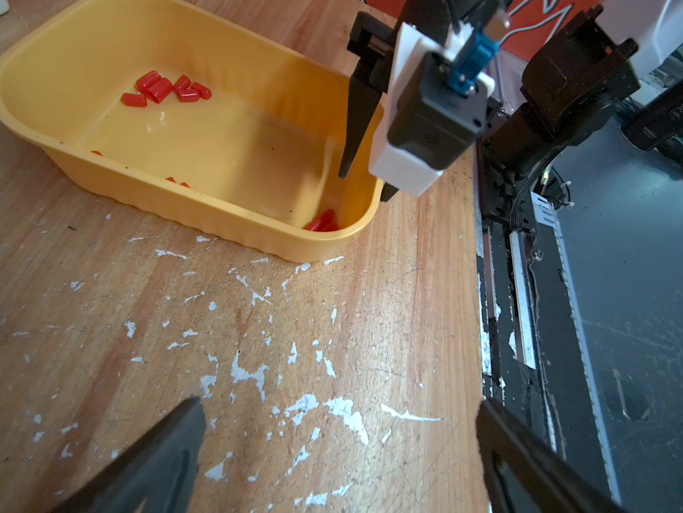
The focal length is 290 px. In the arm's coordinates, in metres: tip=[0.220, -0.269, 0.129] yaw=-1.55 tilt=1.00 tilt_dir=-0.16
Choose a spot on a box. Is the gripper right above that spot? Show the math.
Box: pixel (188, 209)
Where the gripper would land: (289, 414)
Gap right in the picture ≈ -0.083 m
Gap up in the picture ≈ 0.114 m
Picture right, in the arm's axes = (cos(yaw), sin(yaw)) = (cos(-1.55), sin(-1.55)) = (0.021, -1.000)
Picture up, in the arm's axes = (-sin(yaw), cos(yaw)) = (1.000, 0.021)
Move = gap right * picture right + gap up * picture up = -0.083 * (0.021, -1.000) + 0.114 * (1.000, 0.021) = (0.112, 0.085) m
Goal = tip + move = (0.220, -0.269) + (0.112, 0.085) = (0.332, -0.184) m
Distance to move = sqrt(0.112^2 + 0.085^2) = 0.141 m
Lined up (within 0.02 m)? 0.141 >= 0.02, so no
